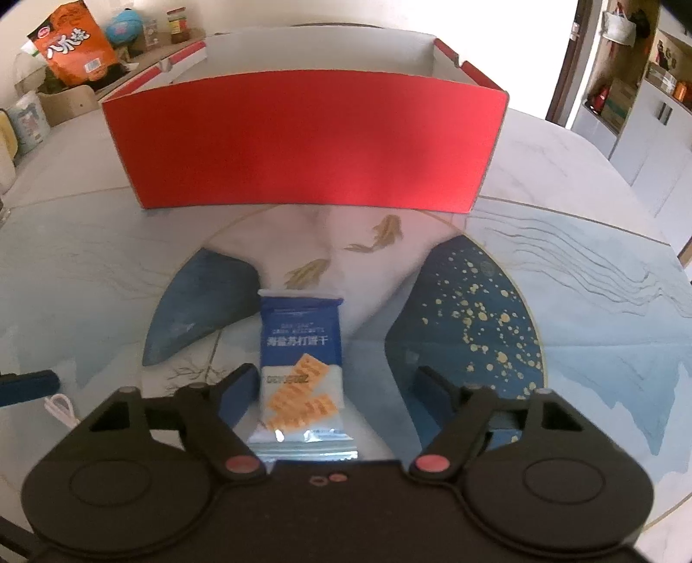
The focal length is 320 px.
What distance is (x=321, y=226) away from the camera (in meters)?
0.22

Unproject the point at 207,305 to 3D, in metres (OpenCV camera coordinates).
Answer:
(-0.081, 0.007, 0.185)

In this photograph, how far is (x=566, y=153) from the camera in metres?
0.34

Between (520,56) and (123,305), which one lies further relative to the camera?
(520,56)

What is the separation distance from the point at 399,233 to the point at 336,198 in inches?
2.12

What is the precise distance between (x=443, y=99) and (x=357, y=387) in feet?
0.56

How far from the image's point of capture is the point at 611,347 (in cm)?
17.0

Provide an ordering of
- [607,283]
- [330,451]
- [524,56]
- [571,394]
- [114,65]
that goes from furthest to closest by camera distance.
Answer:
[524,56] > [114,65] > [607,283] > [571,394] > [330,451]

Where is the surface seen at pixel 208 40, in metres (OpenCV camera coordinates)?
(-0.155, -0.298, 0.266)

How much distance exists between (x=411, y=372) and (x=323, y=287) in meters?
0.07

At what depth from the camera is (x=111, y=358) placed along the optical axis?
0.16 meters

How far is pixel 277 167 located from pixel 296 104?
5.2 cm

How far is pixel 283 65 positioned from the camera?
0.30 meters

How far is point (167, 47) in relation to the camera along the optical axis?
0.71m

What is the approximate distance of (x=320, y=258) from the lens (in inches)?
8.15

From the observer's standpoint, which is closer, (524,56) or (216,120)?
(216,120)

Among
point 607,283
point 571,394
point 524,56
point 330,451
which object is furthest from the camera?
point 524,56

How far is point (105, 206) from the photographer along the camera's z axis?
0.24 meters

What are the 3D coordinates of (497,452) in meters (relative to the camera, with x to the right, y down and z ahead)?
(0.033, 0.033, 0.055)

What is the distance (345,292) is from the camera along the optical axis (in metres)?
0.19

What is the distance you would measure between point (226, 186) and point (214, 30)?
1058 mm

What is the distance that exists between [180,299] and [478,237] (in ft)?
0.70

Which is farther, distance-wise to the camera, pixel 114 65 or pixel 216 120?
pixel 114 65
